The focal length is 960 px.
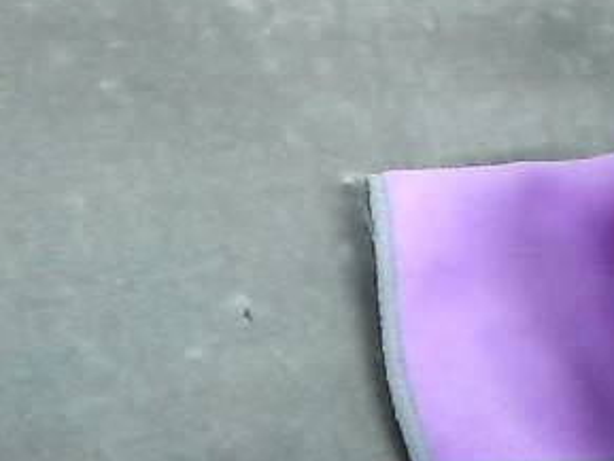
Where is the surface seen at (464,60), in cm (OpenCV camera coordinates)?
(6.5, -7.1, 40.3)

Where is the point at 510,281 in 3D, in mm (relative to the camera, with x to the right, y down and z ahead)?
(70, 17, 327)

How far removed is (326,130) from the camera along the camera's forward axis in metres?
0.368

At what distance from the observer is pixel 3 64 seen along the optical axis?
14.03 inches

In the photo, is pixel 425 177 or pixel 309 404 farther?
pixel 425 177

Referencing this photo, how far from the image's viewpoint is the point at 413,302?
31.9 cm

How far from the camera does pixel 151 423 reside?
29.6 centimetres

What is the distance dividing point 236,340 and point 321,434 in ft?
0.134

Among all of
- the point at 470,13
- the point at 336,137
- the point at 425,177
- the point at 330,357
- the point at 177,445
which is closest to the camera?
the point at 177,445

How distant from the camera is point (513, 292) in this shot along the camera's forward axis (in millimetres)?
325

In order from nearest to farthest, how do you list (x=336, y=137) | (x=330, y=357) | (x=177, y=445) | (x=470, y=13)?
(x=177, y=445) < (x=330, y=357) < (x=336, y=137) < (x=470, y=13)

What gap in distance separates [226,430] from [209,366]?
0.071 feet

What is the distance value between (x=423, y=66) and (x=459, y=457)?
17.2cm

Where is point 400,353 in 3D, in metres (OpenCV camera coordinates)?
(0.030, 0.040, 0.310)

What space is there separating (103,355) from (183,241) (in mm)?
48

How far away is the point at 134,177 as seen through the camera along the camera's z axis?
34.2 centimetres

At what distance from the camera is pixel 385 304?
319 mm

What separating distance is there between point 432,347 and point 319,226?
63mm

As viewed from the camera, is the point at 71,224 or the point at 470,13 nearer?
the point at 71,224

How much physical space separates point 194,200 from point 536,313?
123 mm

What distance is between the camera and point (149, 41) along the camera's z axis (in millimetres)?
375

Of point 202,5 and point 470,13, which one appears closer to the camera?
point 202,5

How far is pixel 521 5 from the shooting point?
1.406 feet
